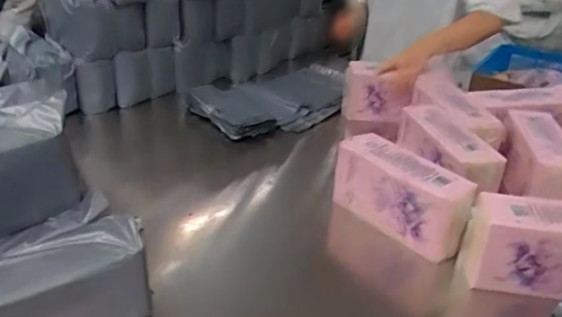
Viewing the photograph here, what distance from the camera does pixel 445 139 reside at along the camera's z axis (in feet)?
3.428

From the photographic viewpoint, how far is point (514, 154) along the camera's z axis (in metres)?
1.120

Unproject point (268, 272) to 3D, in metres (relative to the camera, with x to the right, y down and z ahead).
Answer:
(-0.026, 0.232, 1.104)

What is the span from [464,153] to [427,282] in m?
0.250

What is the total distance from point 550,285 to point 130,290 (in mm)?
637

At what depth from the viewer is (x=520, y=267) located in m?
0.850

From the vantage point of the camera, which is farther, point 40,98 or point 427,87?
point 427,87

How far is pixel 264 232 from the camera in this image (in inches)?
47.20

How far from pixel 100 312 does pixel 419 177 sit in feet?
1.831

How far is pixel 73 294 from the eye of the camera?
68.1 cm

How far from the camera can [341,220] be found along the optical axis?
40.16 inches

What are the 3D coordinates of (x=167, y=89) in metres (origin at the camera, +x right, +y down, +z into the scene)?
(-0.297, -0.180, 1.388)

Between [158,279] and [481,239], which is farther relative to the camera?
[158,279]

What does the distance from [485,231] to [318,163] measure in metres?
0.508

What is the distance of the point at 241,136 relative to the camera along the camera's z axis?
1258 mm

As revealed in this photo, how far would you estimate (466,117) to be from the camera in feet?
3.767

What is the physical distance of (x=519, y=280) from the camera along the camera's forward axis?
33.94 inches

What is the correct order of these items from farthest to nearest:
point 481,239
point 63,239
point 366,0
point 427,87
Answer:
point 366,0 → point 427,87 → point 481,239 → point 63,239

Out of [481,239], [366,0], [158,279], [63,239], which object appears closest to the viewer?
[63,239]

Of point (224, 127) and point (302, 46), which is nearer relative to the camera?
point (224, 127)

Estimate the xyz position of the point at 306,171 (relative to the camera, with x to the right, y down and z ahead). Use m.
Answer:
(0.061, 0.030, 1.283)

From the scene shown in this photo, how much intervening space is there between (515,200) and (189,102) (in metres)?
0.763

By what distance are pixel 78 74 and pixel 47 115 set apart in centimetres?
56.5
